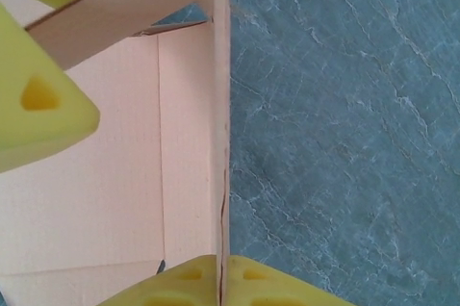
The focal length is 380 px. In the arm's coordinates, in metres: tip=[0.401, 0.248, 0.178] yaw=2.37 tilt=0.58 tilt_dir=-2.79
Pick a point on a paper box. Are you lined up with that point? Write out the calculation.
Paper box: at (70, 227)
Where the gripper would land: (165, 206)
Gap right in the picture ≈ -0.052 m
Gap up in the picture ≈ -0.011 m
Picture right, in the arm's axes = (cos(yaw), sin(yaw)) = (cos(2.37), sin(2.37)) = (-0.717, 0.697)
Picture up, in the arm's axes = (-sin(yaw), cos(yaw)) = (-0.697, -0.717)
Move = gap right * picture right + gap up * picture up = -0.052 * (-0.717, 0.697) + (-0.011) * (-0.697, -0.717) = (0.045, -0.028) m
New position = tip + move = (0.401, 0.248) + (0.045, -0.028) = (0.446, 0.220) m
Length of the move = sqrt(0.045^2 + (-0.028)^2) = 0.053 m
Lined up (within 0.02 m)? 0.053 >= 0.02, so no
